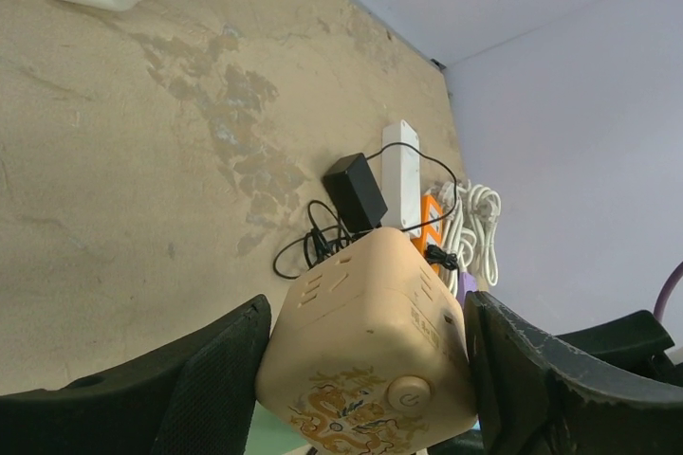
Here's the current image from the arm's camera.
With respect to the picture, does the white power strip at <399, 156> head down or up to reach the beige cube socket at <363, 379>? down
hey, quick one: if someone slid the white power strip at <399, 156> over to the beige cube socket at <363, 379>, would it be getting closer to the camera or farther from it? closer
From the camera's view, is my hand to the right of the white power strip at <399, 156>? no
